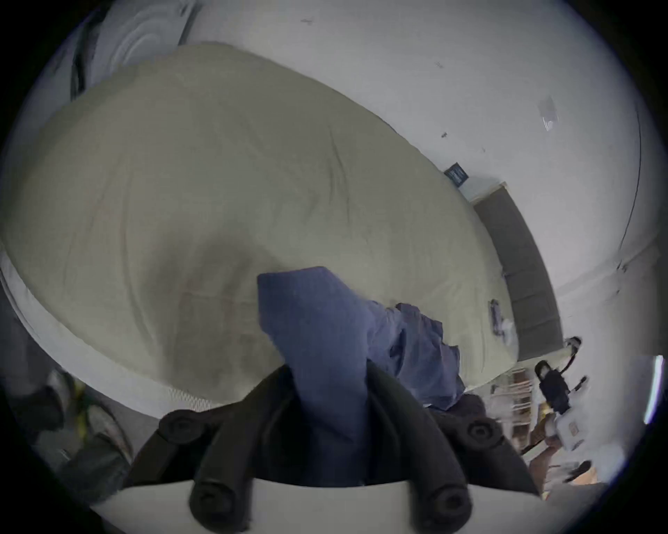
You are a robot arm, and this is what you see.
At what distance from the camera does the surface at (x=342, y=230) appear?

It's roughly 0.315 meters from the lens.

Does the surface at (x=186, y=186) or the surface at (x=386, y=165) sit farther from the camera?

The surface at (x=386, y=165) is the more distant one.

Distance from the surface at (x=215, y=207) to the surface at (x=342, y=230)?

It comes to 0.192 meters.

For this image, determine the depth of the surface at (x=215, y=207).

Somewhere near 0.212 meters.

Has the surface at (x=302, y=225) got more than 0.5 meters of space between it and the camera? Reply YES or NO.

NO

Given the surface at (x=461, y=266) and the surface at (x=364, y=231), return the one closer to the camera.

Pretty sure it's the surface at (x=364, y=231).

